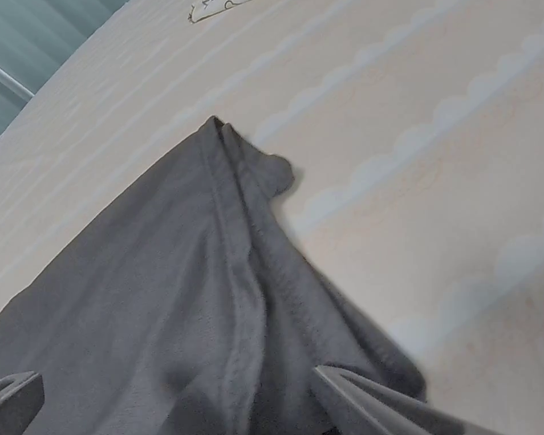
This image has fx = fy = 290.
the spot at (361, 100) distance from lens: 0.18 meters
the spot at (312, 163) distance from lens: 0.18 meters
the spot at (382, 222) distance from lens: 0.14 meters
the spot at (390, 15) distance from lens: 0.21 meters
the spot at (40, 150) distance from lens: 0.45 meters
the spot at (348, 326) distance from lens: 0.12 meters
